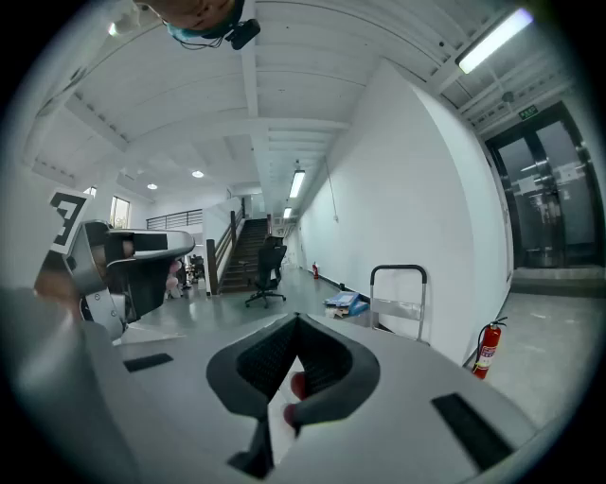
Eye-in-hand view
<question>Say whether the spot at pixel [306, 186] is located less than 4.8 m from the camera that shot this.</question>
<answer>yes</answer>
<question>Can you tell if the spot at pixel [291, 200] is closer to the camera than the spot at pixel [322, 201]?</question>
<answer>no</answer>
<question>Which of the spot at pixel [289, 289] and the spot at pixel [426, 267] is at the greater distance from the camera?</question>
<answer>the spot at pixel [289, 289]</answer>
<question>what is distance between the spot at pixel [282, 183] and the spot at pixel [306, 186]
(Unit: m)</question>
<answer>0.68 m</answer>
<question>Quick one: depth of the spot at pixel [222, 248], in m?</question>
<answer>3.48 m</answer>
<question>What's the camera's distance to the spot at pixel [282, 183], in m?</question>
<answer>3.46 m</answer>
